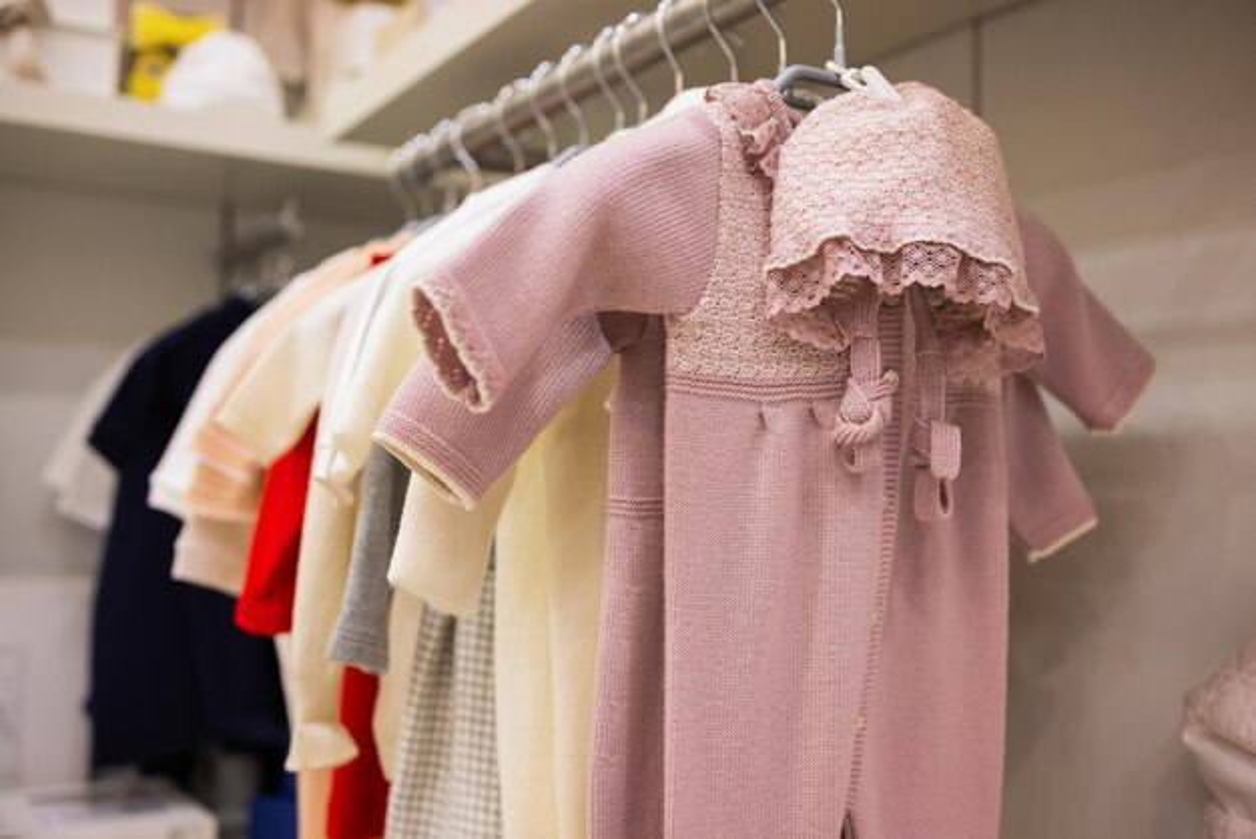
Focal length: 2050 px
<question>Compute the depth of the gray knit garment at pixel [370, 567] in camera coordinates.</question>
<answer>Somewhere near 119.1 centimeters.</answer>
<question>Compute the depth of the sleeve of pink sweater at pixel [574, 257] in camera coordinates.</question>
<answer>Somewhere near 101.0 centimeters.</answer>
<question>Compute the depth of the navy blue garment at pixel [157, 615] in camera coordinates.</question>
<answer>Somewhere near 177.5 centimeters.</answer>
<question>Compute the depth of the sleeve cuff at pixel [456, 344] in camera coordinates.</question>
<answer>Somewhere near 98.5 centimeters.</answer>
<question>Compute the depth of the red garment at pixel [277, 542] in camera coordinates.</question>
<answer>Somewhere near 132.5 centimeters.</answer>
<question>Compute the depth of the spot at [709, 637] in camera coordinates.</question>
<answer>Somewhere near 104.5 centimeters.</answer>
